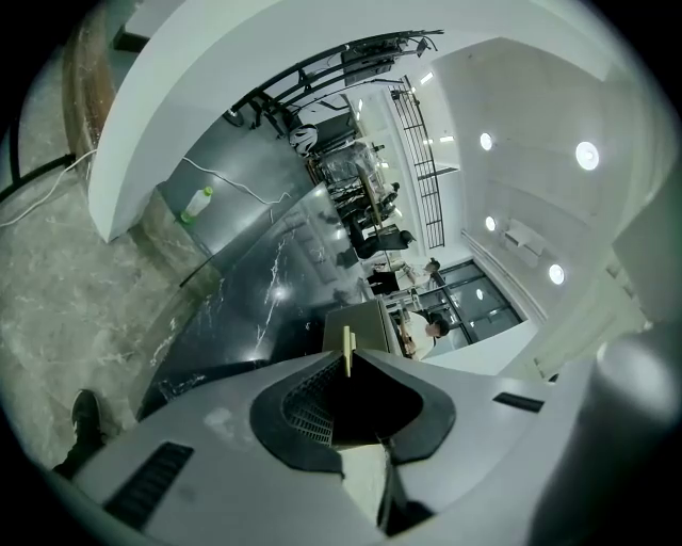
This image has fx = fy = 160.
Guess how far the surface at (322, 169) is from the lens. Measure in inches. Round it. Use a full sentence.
The distance from the camera to the surface at (322, 169) is 93 in.
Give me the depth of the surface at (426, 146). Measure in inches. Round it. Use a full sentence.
Measured from the camera, the surface at (426, 146) is 179 in away.
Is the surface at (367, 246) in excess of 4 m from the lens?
nope
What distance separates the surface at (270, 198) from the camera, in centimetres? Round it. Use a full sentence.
The estimated depth of the surface at (270, 198) from the camera is 116 cm.
